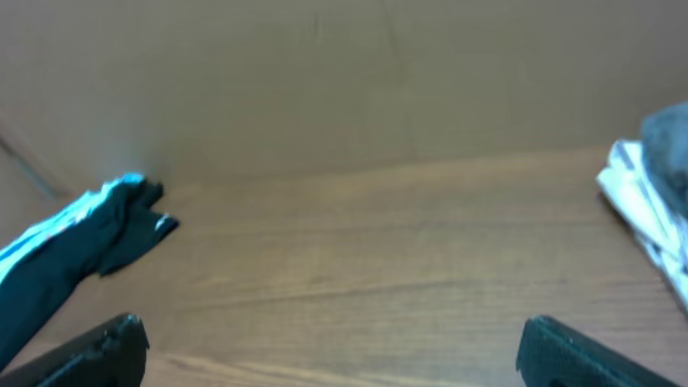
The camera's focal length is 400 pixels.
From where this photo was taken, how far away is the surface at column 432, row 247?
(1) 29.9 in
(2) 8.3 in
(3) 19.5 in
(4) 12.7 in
(3) 19.5 in
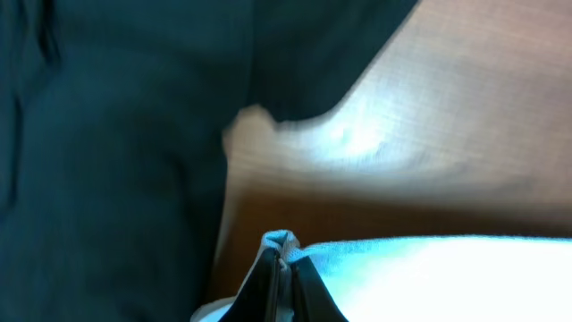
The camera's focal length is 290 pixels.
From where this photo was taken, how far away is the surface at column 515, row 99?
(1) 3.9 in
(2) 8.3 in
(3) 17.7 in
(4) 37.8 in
(2) 8.3 in
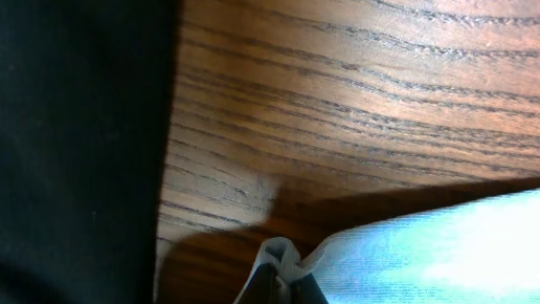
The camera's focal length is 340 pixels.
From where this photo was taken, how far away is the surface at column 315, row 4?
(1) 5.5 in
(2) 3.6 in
(2) 3.6 in
